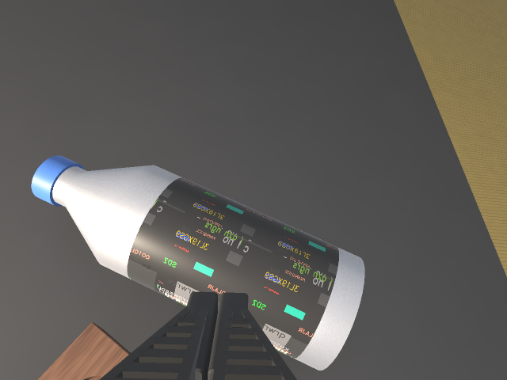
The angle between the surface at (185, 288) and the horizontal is 62 deg.
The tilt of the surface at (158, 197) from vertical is 84 deg.
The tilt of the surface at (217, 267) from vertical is 59 deg.
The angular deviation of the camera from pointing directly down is 33 deg.
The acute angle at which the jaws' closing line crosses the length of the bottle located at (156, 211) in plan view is 22 deg.
